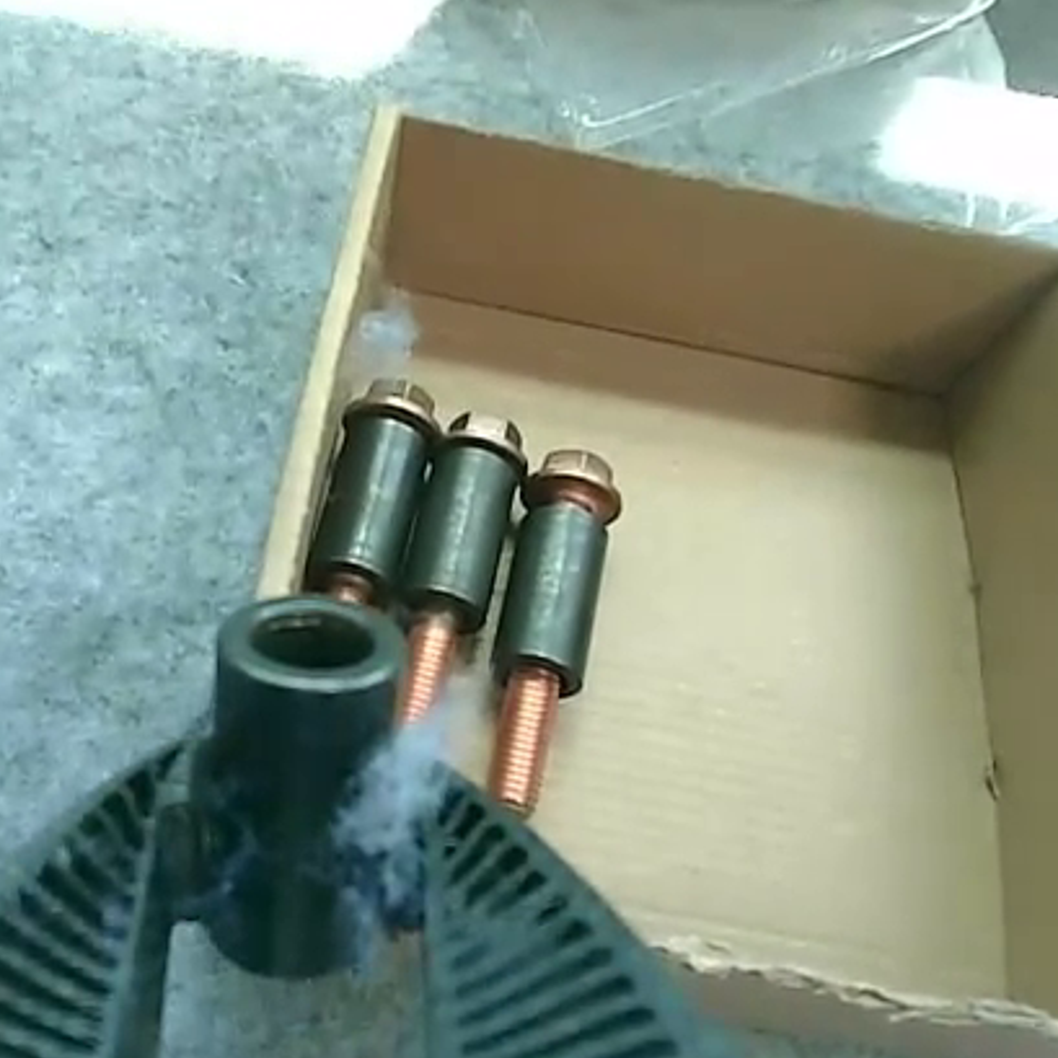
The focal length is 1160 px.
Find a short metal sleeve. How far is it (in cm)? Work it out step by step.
Pixel: (552, 593)
Endpoints: (508, 588), (597, 606)
Apparent span = √((597 - 508)² + (606 - 588)²) = 91 px
True span ≈ 1.7 cm
Distance = focal length × true span / apparent span = 1160 × 1.7 / 91 = 21.7 cm
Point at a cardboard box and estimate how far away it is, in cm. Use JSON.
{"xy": [857, 754], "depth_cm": 23.1}
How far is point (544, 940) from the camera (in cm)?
9.5
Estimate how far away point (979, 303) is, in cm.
25.2
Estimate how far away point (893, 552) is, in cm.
25.5
